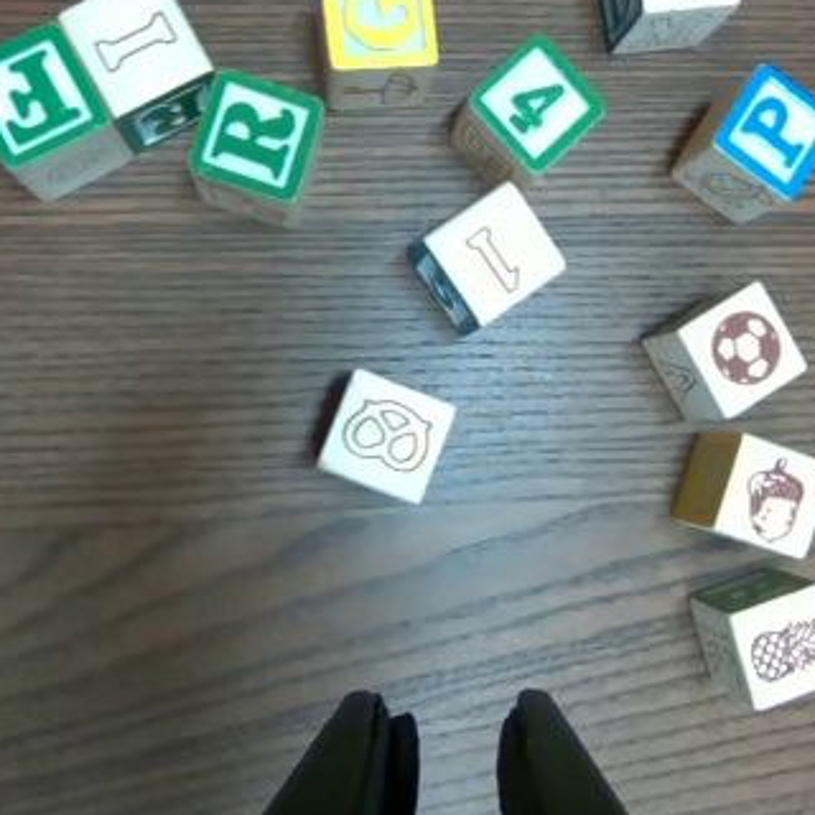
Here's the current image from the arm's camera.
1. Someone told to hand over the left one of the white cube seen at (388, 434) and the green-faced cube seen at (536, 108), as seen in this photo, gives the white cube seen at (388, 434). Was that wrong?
No.
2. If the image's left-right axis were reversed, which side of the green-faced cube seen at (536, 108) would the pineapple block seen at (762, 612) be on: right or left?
Left.
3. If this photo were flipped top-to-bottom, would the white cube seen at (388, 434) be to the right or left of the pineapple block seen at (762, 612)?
Left.
